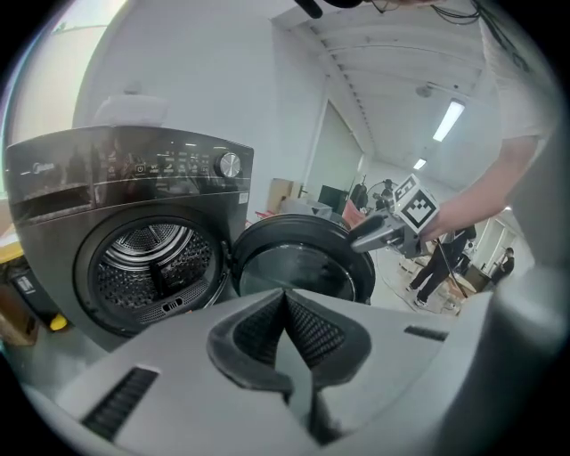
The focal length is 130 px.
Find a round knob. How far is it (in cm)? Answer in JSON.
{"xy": [228, 166], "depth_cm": 30.8}
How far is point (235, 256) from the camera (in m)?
0.418
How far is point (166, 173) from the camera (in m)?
0.203
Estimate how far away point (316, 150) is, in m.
2.199
